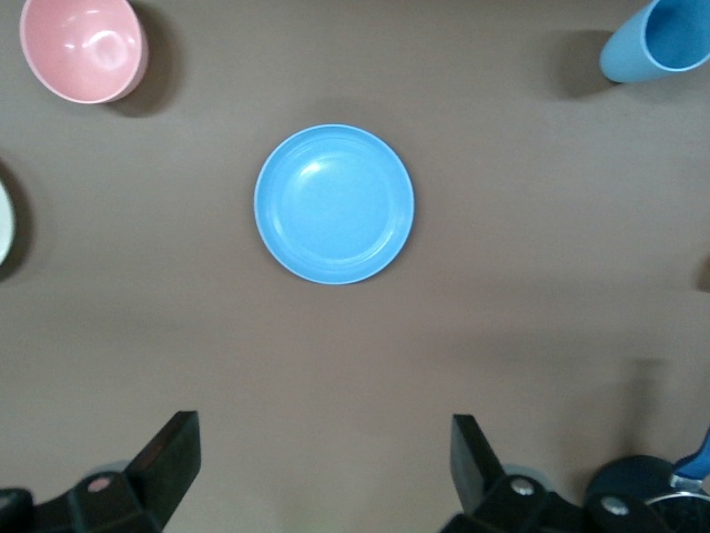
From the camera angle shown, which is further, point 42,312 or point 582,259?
point 42,312

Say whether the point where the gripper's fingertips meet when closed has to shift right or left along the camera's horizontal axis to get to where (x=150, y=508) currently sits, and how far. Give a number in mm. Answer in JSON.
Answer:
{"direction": "left", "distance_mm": 45}

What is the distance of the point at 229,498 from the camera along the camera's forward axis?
645 millimetres

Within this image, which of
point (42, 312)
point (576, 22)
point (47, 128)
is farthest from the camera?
point (42, 312)

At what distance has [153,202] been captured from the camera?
56.6 centimetres

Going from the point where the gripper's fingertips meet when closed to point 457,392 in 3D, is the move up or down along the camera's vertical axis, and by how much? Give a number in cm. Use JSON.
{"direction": "down", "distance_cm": 11.5}

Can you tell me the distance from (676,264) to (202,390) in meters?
0.669

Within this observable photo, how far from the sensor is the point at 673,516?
1.740 ft

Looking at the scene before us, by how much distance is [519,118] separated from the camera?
0.532m

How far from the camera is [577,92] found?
525 mm

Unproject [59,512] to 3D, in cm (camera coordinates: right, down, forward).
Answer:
(-7.1, 5.8, 10.1)

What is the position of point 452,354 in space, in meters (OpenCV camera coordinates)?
(0.130, 0.119, 0.592)

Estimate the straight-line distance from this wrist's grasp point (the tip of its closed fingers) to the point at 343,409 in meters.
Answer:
0.470

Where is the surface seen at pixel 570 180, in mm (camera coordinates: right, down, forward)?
(272, -112, 544)

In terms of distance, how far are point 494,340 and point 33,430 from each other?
0.686 meters

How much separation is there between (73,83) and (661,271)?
78.1 centimetres

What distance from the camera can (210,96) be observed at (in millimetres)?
539

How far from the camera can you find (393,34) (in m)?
0.519

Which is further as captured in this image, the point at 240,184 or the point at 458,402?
the point at 458,402

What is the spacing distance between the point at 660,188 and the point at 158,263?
0.666 metres

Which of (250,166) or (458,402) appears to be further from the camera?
(458,402)

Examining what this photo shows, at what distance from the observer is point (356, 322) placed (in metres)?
0.587

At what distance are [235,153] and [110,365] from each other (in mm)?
354

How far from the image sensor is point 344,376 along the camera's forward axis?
602 mm

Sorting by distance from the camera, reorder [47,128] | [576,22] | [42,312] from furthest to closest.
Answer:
[42,312], [47,128], [576,22]

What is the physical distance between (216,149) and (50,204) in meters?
0.242

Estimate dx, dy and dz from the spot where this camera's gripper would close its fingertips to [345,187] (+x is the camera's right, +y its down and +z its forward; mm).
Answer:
(-5, -163, 385)
